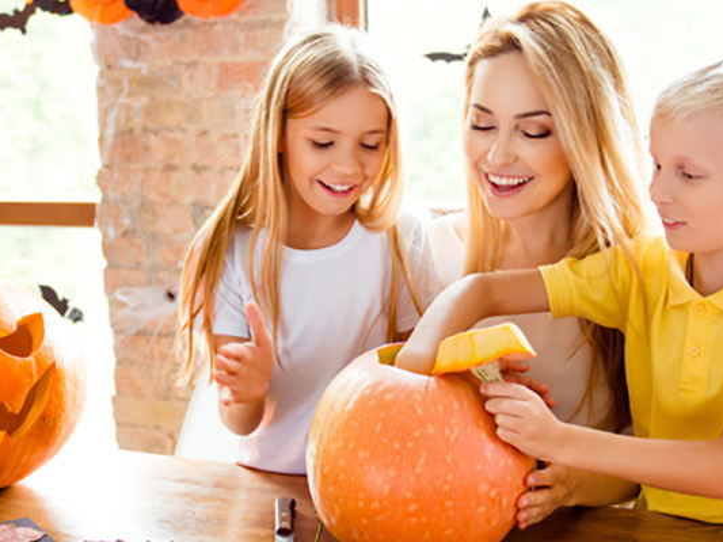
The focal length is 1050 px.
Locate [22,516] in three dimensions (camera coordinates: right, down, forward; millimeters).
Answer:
(-389, 283, 1183)

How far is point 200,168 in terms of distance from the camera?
2626 millimetres

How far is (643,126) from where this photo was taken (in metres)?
1.50

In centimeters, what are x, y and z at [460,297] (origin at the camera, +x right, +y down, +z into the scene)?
(12, 3, 130)

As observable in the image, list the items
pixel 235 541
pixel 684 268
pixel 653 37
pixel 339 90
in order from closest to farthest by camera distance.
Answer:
pixel 235 541
pixel 684 268
pixel 339 90
pixel 653 37

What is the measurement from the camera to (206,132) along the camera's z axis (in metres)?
2.59

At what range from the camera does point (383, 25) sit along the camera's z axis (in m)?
2.63

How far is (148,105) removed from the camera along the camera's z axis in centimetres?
263

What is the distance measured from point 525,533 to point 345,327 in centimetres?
59

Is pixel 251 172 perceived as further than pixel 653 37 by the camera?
No

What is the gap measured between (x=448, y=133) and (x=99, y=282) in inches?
43.3

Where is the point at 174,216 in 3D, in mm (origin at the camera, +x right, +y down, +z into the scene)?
(-483, -141, 2679)

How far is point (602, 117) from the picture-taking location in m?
1.40

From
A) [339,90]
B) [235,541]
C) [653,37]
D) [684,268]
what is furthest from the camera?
[653,37]

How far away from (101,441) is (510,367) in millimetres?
2209

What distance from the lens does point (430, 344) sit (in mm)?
1204

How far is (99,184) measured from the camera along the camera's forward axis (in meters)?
2.74

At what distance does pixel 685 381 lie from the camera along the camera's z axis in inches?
50.1

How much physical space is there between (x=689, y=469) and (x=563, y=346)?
40cm

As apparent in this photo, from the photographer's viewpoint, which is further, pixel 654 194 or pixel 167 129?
pixel 167 129

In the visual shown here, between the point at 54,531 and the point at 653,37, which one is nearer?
the point at 54,531

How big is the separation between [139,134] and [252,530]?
170 cm

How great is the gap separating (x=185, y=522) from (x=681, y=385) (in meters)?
0.60
